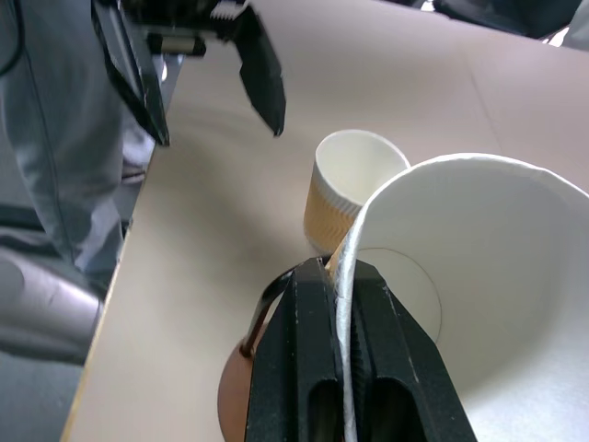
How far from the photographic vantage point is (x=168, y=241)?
0.924 feet

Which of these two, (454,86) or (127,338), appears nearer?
(127,338)

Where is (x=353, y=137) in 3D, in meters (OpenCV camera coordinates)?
(0.047, -0.061, 0.265)

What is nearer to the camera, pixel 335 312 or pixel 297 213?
pixel 335 312

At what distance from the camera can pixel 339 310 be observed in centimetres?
6.9

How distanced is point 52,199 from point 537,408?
75.2cm

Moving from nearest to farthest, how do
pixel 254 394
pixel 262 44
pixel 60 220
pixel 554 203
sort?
pixel 254 394
pixel 554 203
pixel 262 44
pixel 60 220

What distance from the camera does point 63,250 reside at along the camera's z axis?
794mm

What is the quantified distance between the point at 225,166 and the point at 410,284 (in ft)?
0.763

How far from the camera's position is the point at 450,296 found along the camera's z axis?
0.140 metres

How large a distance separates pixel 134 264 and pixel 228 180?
0.110 m

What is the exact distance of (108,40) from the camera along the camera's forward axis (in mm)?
149

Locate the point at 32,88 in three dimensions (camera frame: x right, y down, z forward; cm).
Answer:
(-34.8, -17.9, 48.6)

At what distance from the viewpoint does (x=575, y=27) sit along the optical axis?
34.36 inches

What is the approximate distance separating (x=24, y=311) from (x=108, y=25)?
31.0cm

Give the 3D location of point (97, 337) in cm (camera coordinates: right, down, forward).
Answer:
(-12.5, 7.6, 23.4)

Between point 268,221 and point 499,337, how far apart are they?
0.213 m

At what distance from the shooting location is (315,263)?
8.1 centimetres

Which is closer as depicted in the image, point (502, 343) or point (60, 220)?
point (502, 343)

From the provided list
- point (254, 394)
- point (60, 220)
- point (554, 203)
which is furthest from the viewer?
point (60, 220)

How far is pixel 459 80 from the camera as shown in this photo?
1.738 feet

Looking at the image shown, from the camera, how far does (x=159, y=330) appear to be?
24.4 cm

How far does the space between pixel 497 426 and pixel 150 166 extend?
0.299 m
